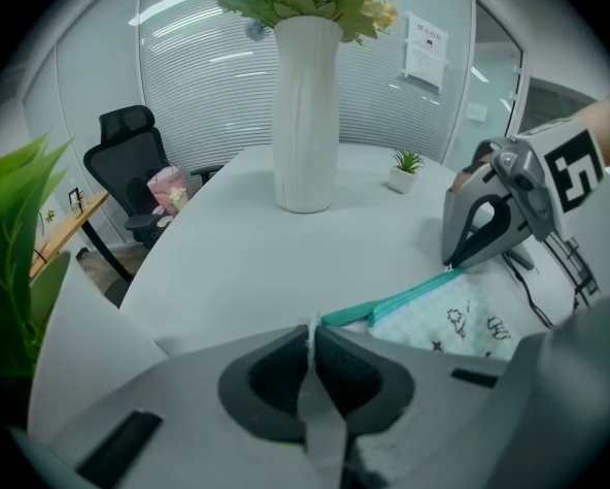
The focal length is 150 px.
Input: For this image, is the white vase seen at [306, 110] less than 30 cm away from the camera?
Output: yes
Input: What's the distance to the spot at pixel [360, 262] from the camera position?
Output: 15.2 cm
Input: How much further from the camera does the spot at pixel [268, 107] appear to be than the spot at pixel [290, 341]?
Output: 66.3 cm
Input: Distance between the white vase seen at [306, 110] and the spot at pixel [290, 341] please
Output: 20.6 cm
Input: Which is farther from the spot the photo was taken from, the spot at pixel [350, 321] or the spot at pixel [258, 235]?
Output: the spot at pixel [258, 235]
